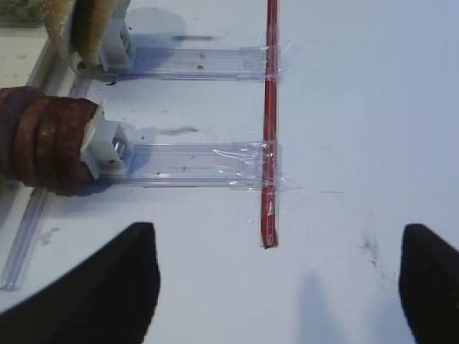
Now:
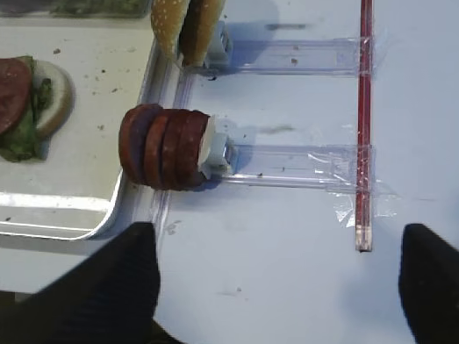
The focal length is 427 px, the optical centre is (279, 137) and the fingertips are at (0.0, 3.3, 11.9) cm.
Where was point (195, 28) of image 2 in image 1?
[89, 14]
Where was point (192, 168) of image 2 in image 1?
[73, 156]
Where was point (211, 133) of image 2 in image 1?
[99, 121]
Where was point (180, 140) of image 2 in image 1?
[61, 124]
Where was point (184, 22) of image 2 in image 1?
[76, 3]
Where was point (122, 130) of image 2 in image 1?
out of view
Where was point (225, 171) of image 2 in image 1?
[116, 170]
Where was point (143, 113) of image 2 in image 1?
[19, 94]
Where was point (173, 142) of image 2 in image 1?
[52, 125]
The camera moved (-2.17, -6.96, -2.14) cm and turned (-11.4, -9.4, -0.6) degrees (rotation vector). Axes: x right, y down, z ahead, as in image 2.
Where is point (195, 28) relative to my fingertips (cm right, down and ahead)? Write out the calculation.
In image 1: (89, 14)
Lens distortion: small
Corrected for the turn = (89, 14) rotated by (11.4, 9.4, 0.6) degrees = (158, -76)
Shift in y = -76 - 28 = -104 px
Pixels from centre = -76 - 137 = -213 px
Depth = (focal length * move down - pixels from centre * move ahead) / shift = (427 * (-6.96) - (-213) * (-2.14)) / (-104) = (-2971.92 - 455.82) / (-104) = -3427.74 / (-104) = 33.0 cm
Right of the camera = (x - centre x) * depth / focal length = (195 - 279) * 33.0 / 427 = -6.5 cm
Down from the camera = (y - centre y) * depth / focal length = (28 - 137) * 33.0 / 427 = -8.4 cm
From the fingertips = (right, down, depth) - fingertips = (-6.5, -8.4, 33.0) - (0.0, 3.3, 11.9) = (-6.5, -11.7, 21.1) cm
If I closed now, would that point be between the fingertips? no
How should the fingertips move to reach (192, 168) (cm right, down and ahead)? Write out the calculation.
In image 1: (73, 156)
Lens distortion: small
Corrected for the turn = (73, 156) rotated by (11.4, 9.4, 0.6) degrees = (152, 70)
Shift in y = 70 - 168 = -98 px
Pixels from centre = 70 - 137 = -67 px
Depth = (focal length * move down - pixels from centre * move ahead) / shift = (427 * (-6.96) - (-67) * (-2.14)) / (-98) = (-2971.92 - 143.38) / (-98) = -3115.3 / (-98) = 31.8 cm
Right of the camera = (x - centre x) * depth / focal length = (192 - 279) * 31.8 / 427 = -6.5 cm
Down from the camera = (y - centre y) * depth / focal length = (168 - 137) * 31.8 / 427 = 2.3 cm
From the fingertips = (right, down, depth) - fingertips = (-6.5, 2.3, 31.8) - (0.0, 3.3, 11.9) = (-6.5, -1.0, 19.9) cm
If I closed now, would that point be between the fingertips? no
